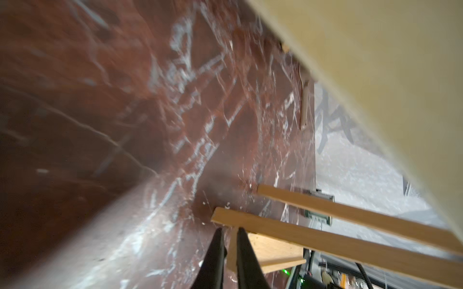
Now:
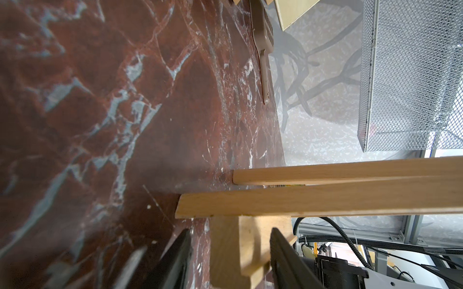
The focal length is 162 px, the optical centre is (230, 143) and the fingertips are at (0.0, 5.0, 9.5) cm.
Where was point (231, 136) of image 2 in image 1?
[262, 160]
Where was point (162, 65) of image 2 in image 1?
[223, 119]
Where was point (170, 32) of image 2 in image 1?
[231, 96]
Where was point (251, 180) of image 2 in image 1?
[268, 195]
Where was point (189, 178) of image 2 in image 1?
[227, 189]
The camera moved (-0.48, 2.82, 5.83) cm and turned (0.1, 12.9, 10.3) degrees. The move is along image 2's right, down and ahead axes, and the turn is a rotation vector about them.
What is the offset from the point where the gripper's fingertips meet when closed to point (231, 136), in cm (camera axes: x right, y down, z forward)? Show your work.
Same point in image 1: (262, 160)
Lens distortion: small
With the camera's turn undone = (262, 160) rotated by (-0.1, -12.9, -10.3) degrees = (228, 157)
Parallax in y = 157 - 136 = 21 px
Pixels from centre = 157 - 143 = 14 px
Depth = (focal length * move down - pixels from centre * move ahead) / parallax = (162 * 2.82 - 14 * 5.83) / 21 = (456.84 - 81.62) / 21 = 375.22 / 21 = 17.9 cm
Right of the camera = (x - centre x) * depth / focal length = (231 - 230) * 17.9 / 162 = 0.1 cm
Down from the camera = (y - centre y) * depth / focal length = (136 - 143) * 17.9 / 162 = -0.8 cm
From the fingertips = (right, down, depth) - fingertips = (0.1, -0.8, 17.9) - (0.0, 5.0, 9.5) = (0.1, -5.8, 8.4) cm
Between the fingers? no
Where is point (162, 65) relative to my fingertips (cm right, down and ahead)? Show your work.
Same point in image 1: (223, 119)
Lens distortion: small
With the camera's turn undone = (223, 119) rotated by (-0.1, -12.9, -10.3) degrees = (181, 123)
Parallax in y = 123 - 65 = 58 px
Pixels from centre = 123 - 143 = -20 px
Depth = (focal length * move down - pixels from centre * move ahead) / parallax = (162 * 2.82 - (-20) * 5.83) / 58 = (456.84 - (-116.6)) / 58 = 573.44 / 58 = 9.9 cm
Right of the camera: about -4.2 cm
Down from the camera: about -4.5 cm
From the fingertips = (right, down, depth) - fingertips = (-4.2, -4.5, 9.9) - (0.0, 5.0, 9.5) = (-4.2, -9.5, 0.4) cm
Between the fingers? no
